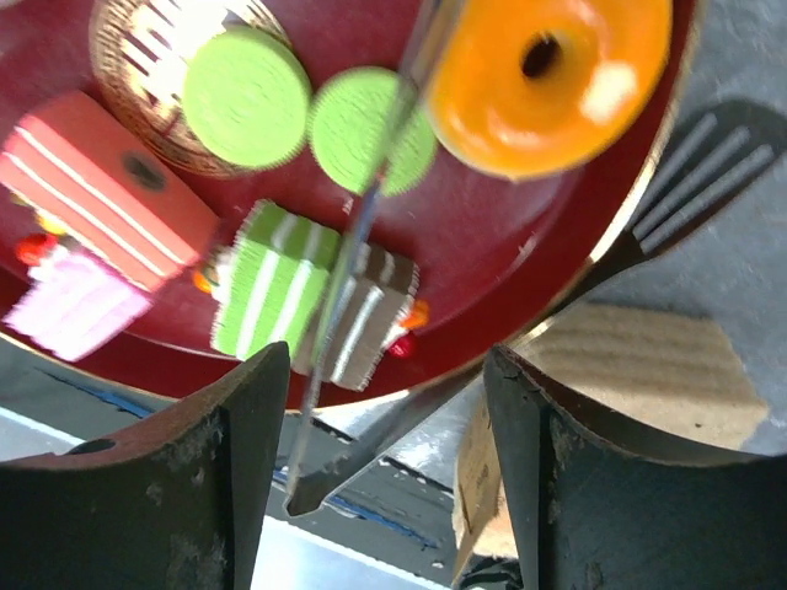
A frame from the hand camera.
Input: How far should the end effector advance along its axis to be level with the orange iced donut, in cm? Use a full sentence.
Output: The orange iced donut lies ahead of the gripper tips, along the gripper axis, by 4.9 centimeters.
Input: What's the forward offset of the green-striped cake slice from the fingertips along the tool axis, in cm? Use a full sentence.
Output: For the fingertips to be even with the green-striped cake slice, the arm must advance 4.3 centimeters.
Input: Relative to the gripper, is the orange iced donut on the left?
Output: no
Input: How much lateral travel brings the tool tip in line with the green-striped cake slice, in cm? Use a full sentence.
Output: The lateral shift required before the jaws line up with the green-striped cake slice is 3.6 centimeters to the left.
